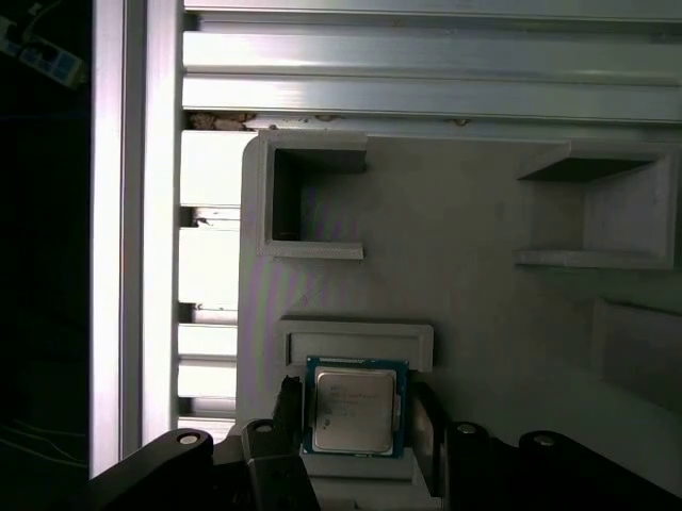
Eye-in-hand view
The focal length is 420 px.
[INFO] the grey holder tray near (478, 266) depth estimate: 0.165 m
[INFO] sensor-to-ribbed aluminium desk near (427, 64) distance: 0.171 m
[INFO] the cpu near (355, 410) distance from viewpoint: 0.155 m
